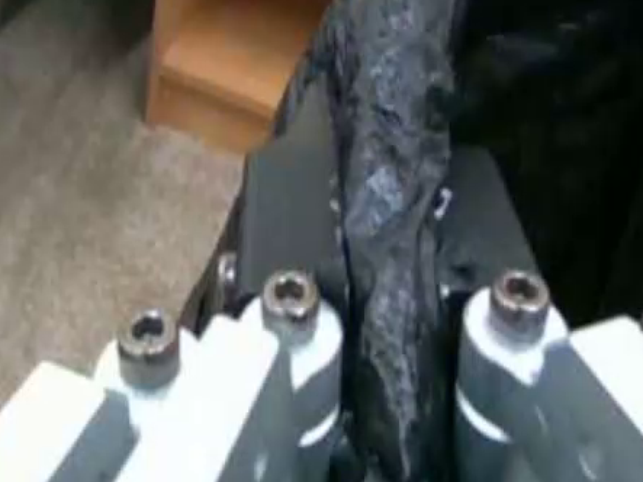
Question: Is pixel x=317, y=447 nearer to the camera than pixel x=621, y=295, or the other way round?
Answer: Pixel x=317, y=447.

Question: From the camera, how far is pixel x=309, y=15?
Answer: 36.7 inches.

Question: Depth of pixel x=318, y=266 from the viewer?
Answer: 3.7 inches.

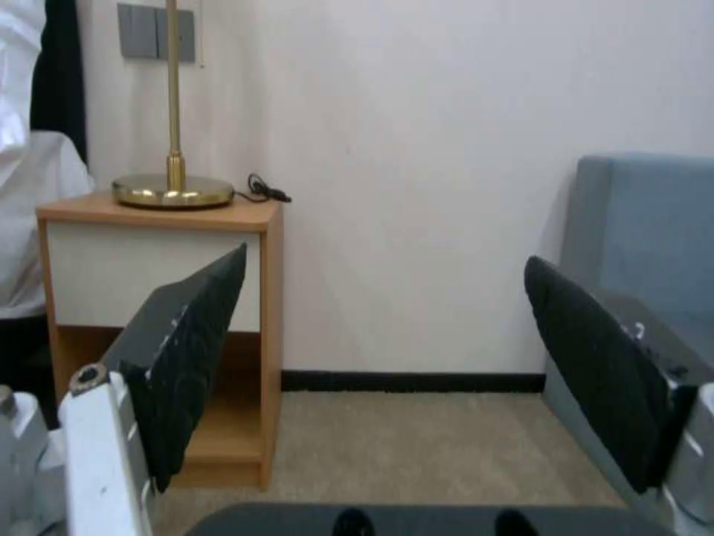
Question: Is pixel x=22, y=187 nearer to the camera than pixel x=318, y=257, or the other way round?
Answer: Pixel x=22, y=187.

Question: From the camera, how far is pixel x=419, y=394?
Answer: 43.2 inches.

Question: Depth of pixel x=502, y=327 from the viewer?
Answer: 43.7 inches.

